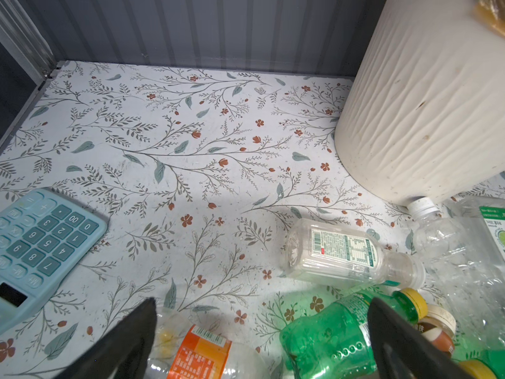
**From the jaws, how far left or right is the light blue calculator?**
Maybe 26.5cm left.

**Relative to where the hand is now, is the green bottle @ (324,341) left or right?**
Right, no doubt.

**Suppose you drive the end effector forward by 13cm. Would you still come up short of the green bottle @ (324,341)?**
No

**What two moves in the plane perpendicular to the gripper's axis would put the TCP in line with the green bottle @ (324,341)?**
Shift 6.0cm right and 11.4cm down.

